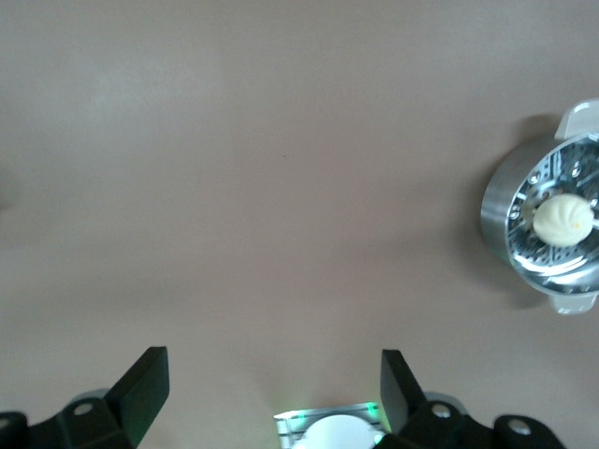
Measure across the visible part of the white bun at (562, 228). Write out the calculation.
Actual span ≈ 8.2 cm
Edges: (562, 194), (562, 247)
Span in pixels = 247 - 194 = 53 px
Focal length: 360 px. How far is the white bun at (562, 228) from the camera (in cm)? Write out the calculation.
Depth = focal length · actual span / span in pixels = 360 · 8.2 / 53 = 55.7 cm
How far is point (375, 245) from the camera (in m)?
0.587
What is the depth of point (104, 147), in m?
0.539
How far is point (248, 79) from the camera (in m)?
0.513
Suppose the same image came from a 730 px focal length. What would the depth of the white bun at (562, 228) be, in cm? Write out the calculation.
Depth = focal length · actual span / span in pixels = 730 · 8.2 / 53 = 112.9 cm
